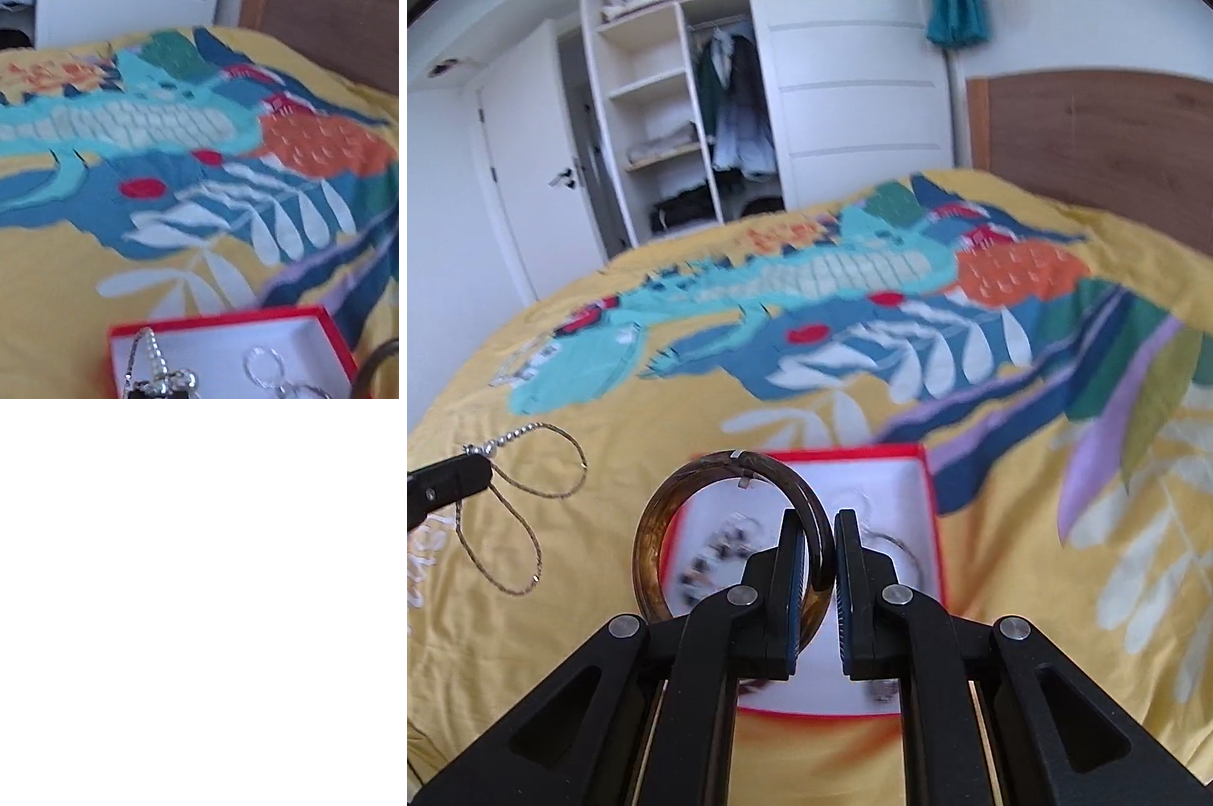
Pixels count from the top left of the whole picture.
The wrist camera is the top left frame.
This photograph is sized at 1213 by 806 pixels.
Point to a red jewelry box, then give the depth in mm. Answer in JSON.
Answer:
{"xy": [313, 366], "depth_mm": 337}

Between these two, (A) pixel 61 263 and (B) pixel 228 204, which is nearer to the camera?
(A) pixel 61 263

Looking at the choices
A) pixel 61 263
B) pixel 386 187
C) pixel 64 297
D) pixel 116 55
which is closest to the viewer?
pixel 64 297

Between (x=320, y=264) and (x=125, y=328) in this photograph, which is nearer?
(x=125, y=328)

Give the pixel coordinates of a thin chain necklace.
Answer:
(148, 355)

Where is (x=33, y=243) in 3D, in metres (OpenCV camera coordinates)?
(-0.175, 0.042, 0.398)

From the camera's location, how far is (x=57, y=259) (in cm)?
38.5

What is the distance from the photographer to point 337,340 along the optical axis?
333 mm

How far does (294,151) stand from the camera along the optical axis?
66.8 centimetres

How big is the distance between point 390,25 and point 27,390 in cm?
113.6

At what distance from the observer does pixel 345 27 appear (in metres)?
1.07

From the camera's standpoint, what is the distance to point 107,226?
44.2 cm

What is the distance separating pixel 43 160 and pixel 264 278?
0.35 metres

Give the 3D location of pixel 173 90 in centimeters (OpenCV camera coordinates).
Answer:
(-5.4, -25.6, 90.7)

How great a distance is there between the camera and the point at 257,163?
0.64 meters

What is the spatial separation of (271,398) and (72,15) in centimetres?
147.4

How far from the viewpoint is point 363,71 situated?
1.04 meters

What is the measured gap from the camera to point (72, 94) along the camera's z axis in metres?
0.79

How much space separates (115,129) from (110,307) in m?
0.39
